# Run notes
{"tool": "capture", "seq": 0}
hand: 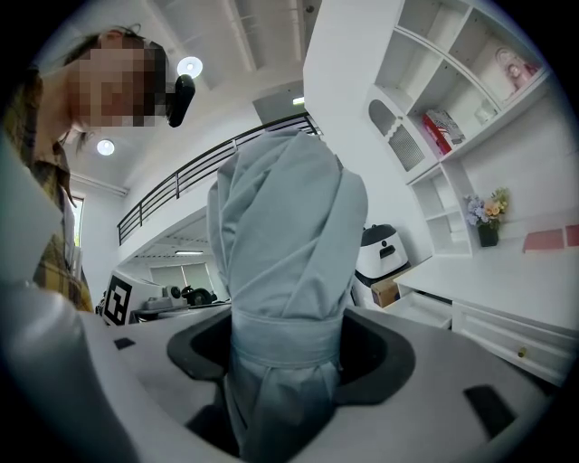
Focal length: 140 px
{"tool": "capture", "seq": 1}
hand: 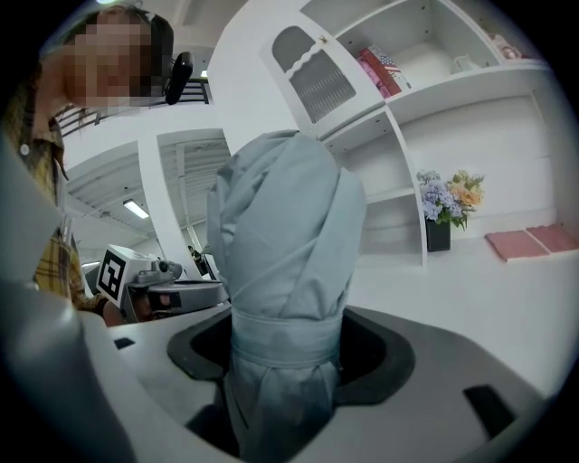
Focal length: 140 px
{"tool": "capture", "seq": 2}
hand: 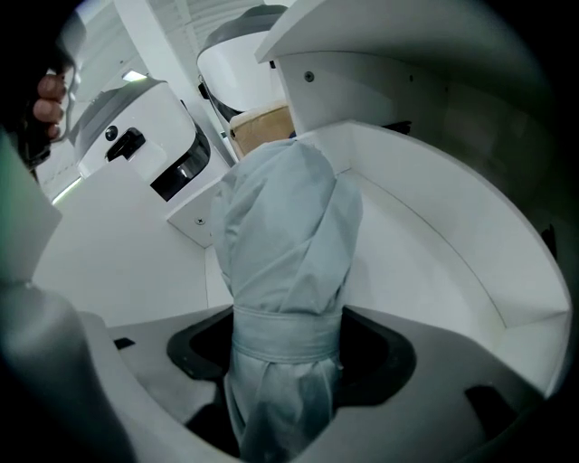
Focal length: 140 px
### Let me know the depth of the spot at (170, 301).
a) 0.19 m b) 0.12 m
b

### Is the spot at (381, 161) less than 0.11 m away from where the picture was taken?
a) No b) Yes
a

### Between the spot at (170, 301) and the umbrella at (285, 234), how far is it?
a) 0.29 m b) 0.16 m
b

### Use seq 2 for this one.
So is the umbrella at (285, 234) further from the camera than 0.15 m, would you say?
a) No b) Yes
a

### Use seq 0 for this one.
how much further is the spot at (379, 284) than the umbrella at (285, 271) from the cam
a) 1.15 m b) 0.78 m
b

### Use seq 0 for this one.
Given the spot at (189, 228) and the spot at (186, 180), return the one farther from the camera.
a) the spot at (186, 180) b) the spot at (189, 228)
b

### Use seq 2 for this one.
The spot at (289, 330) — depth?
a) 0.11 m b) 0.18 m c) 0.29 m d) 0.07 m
d

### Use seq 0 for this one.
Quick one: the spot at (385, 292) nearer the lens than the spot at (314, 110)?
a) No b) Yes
b

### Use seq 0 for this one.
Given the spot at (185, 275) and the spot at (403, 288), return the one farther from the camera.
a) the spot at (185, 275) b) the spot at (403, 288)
a

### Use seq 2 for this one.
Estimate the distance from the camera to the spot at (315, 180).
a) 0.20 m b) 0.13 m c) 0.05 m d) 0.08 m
d

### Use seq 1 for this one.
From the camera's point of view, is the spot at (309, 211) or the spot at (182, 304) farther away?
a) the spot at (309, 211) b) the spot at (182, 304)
b

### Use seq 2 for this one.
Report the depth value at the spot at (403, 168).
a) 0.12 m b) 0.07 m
a

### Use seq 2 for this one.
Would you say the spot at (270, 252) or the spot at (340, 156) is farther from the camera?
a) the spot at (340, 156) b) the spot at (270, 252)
a

